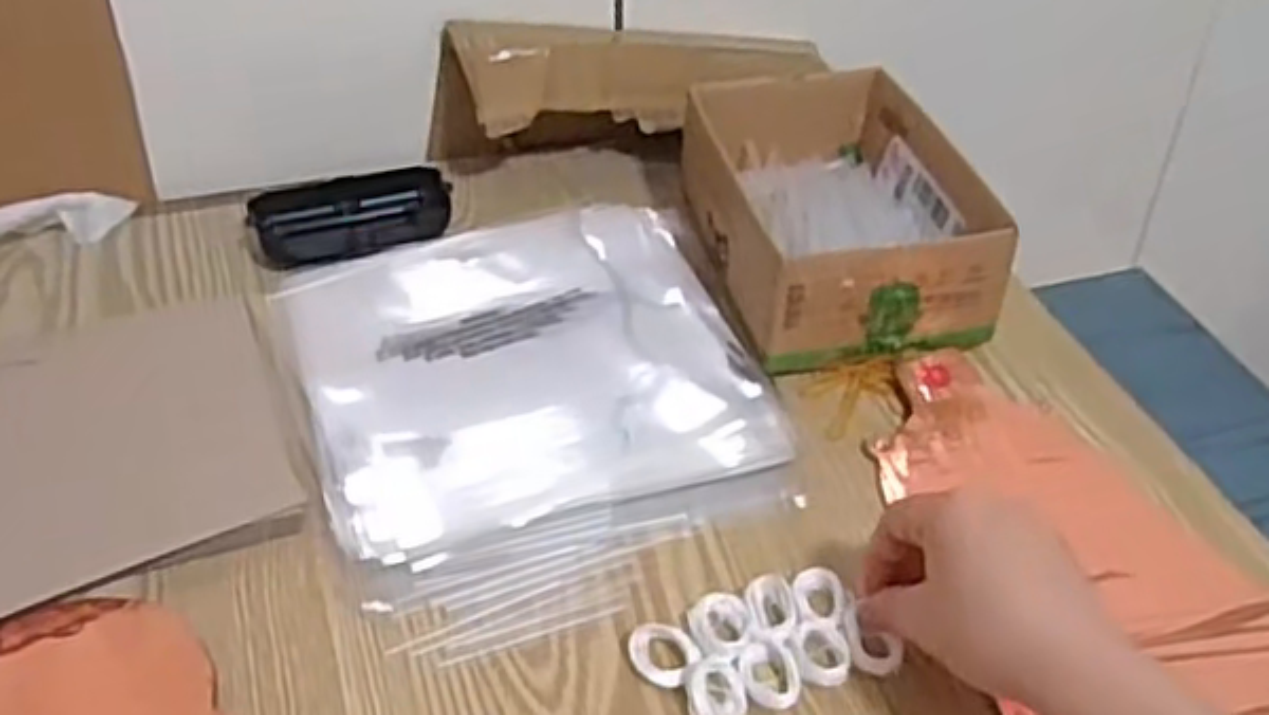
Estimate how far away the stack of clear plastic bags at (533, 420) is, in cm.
61.4
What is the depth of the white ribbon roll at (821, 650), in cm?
49.5
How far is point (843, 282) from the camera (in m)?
0.646
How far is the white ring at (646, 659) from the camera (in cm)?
49.3
